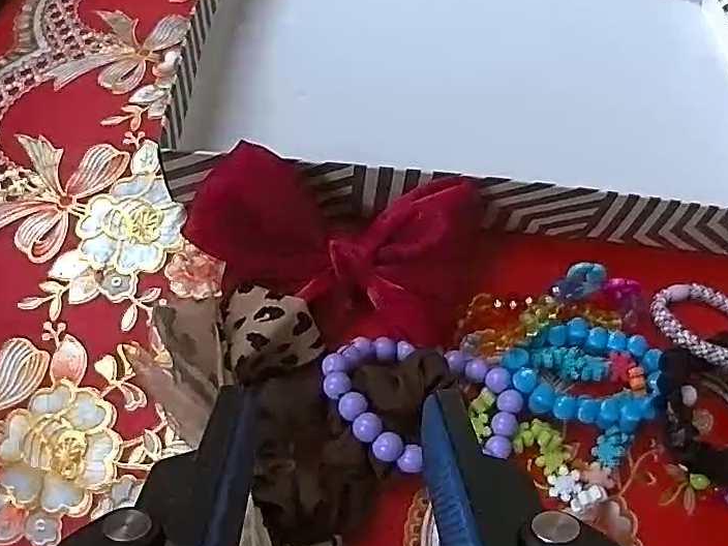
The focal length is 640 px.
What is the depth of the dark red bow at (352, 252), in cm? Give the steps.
True size ≈ 10.8 cm
Edges: (185, 224), (463, 271)
Size in pixels = √((463 − 185)² + (271 − 224)²) = 282 px
Distance from the camera = focal length × true size / size in pixels = 640 × 10.8 / 282 = 24.5 cm
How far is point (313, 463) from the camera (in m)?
0.199
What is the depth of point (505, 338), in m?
0.231
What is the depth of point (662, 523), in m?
0.207
